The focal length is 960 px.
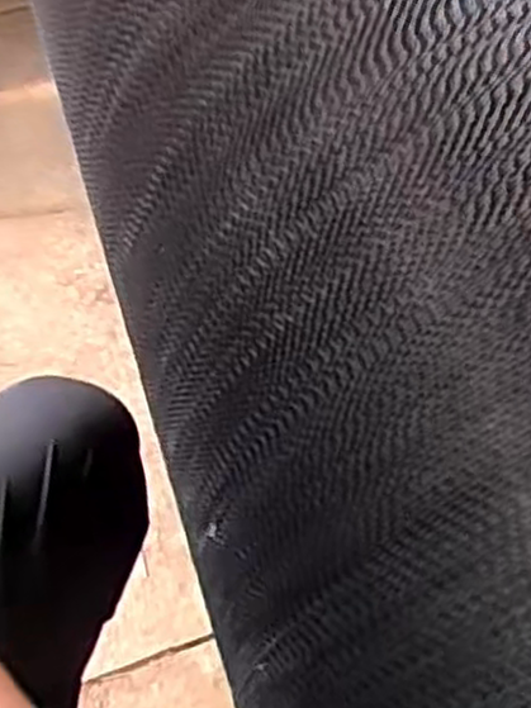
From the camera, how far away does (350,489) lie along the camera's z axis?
439 millimetres

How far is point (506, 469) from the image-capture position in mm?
389

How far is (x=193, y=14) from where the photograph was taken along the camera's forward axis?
565 millimetres

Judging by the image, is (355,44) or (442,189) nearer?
(442,189)

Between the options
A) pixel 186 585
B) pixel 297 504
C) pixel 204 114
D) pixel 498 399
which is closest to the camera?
pixel 498 399

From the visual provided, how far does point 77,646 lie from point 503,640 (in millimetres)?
408

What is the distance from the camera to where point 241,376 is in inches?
20.28

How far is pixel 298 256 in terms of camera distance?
19.08 inches

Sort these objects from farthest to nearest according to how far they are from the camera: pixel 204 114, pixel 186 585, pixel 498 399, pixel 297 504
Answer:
pixel 186 585
pixel 204 114
pixel 297 504
pixel 498 399

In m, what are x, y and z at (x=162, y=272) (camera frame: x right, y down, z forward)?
(-0.062, -0.050, 0.592)

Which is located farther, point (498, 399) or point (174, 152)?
point (174, 152)

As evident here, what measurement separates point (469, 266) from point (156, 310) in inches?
9.60

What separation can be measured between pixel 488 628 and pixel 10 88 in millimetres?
1170

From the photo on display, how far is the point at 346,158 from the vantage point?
1.542 ft

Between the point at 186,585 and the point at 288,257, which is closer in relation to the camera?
the point at 288,257

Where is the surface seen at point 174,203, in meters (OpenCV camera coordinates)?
(-0.054, -0.091, 0.577)

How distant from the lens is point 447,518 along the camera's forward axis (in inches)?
15.73

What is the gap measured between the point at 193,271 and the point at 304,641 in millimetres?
213

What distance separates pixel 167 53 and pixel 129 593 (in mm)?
589

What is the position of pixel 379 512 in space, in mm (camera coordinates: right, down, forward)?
(51, 69, 426)

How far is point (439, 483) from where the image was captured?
40.7cm

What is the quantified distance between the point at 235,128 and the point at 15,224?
76.1 centimetres

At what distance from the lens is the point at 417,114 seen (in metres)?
0.450
